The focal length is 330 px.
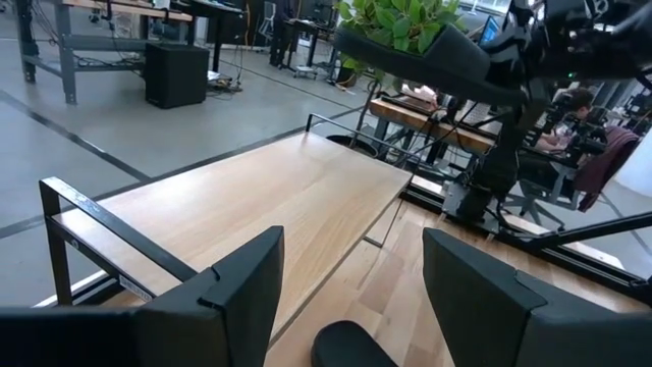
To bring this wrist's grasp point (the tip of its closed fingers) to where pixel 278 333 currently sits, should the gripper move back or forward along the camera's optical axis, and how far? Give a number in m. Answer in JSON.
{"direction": "forward", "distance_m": 0.114}

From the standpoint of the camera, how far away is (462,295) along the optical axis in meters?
0.08

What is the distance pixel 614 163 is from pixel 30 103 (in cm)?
449.2

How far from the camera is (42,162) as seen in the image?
2023 millimetres

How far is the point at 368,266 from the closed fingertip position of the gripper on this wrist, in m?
0.45

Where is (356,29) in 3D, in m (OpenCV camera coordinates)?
(0.049, -0.276, 0.574)

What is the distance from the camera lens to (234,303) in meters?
0.06

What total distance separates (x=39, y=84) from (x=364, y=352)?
4.04 meters

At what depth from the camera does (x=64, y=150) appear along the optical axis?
2.21 metres

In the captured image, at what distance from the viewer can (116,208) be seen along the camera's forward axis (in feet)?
0.95

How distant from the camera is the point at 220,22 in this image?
3932 mm

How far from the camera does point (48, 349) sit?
0.03m

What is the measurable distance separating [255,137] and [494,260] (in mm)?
3271

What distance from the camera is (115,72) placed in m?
3.92

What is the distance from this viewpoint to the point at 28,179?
1.85 meters

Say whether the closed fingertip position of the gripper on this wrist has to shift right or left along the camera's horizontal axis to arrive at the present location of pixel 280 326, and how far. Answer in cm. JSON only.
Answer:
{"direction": "left", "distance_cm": 4.3}

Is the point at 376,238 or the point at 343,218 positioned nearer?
the point at 343,218

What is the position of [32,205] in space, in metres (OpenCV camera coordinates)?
(-1.530, 0.096, 1.685)

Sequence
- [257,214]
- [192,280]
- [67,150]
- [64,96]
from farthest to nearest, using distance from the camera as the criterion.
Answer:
[64,96] > [67,150] > [257,214] > [192,280]

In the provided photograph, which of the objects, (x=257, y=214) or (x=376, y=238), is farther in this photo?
(x=376, y=238)

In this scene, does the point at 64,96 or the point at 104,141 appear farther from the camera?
the point at 64,96

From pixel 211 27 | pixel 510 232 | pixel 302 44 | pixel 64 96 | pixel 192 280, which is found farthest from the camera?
pixel 302 44

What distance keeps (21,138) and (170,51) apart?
140.9 centimetres

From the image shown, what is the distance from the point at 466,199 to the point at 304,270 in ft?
1.92

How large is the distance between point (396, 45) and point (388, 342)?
436 mm

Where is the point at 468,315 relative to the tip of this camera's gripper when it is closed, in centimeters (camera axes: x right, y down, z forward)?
(2.3, 1.1, -3.3)

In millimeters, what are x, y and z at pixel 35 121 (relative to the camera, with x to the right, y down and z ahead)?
(-2196, -487, 2444)
